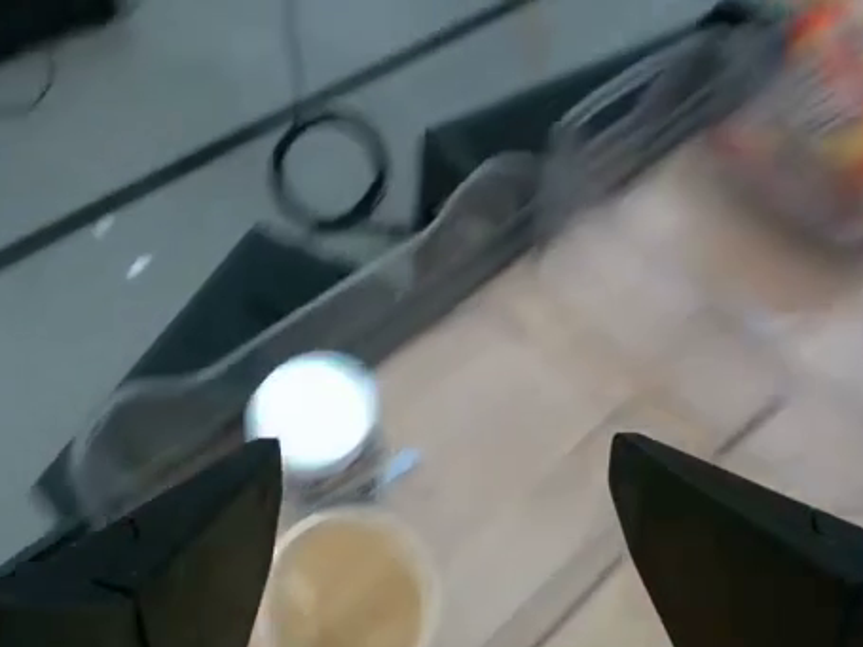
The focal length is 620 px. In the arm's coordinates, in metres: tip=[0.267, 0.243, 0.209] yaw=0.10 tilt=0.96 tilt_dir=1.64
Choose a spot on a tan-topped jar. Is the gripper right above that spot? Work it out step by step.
Tan-topped jar: at (342, 592)
Spot straight below the gripper: (403, 595)
Gap right in the image ≈ -0.020 m
Gap up in the image ≈ 0.002 m
Image right, in the arm's axes = (cos(yaw), sin(yaw)) = (cos(0.10), sin(0.10)) = (0.995, 0.100)
Image up, in the arm's axes = (-sin(yaw), cos(yaw)) = (-0.100, 0.995)
Move = gap right · image right + gap up · image up = -0.020 · (0.995, 0.100) + 0.002 · (-0.100, 0.995) = (-0.020, 0.000) m
Target = tip + move = (0.267, 0.243) + (-0.020, 0.000) = (0.247, 0.243) m
Distance to move = √((-0.020)² + 0.000²) = 0.02000 m
Lined up (within 0.02 m)? 0.02000 ≥ 0.02, so no
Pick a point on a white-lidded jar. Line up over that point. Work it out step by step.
White-lidded jar: at (313, 408)
Spot straight below the gripper: (403, 595)
Gap right in the image ≈ -0.033 m
Gap up in the image ≈ 0.065 m
Image right, in the arm's axes = (cos(yaw), sin(yaw)) = (cos(0.10), sin(0.10)) = (0.995, 0.100)
Image up, in the arm's axes = (-sin(yaw), cos(yaw)) = (-0.100, 0.995)
Move = gap right · image right + gap up · image up = -0.033 · (0.995, 0.100) + 0.065 · (-0.100, 0.995) = (-0.039, 0.061) m
Target = tip + move = (0.267, 0.243) + (-0.039, 0.061) = (0.228, 0.304) m
Distance to move = √((-0.039)² + 0.061²) = 0.072 m
Lined up to begin with (within 0.02 m)? 0.072 ≥ 0.02, so no
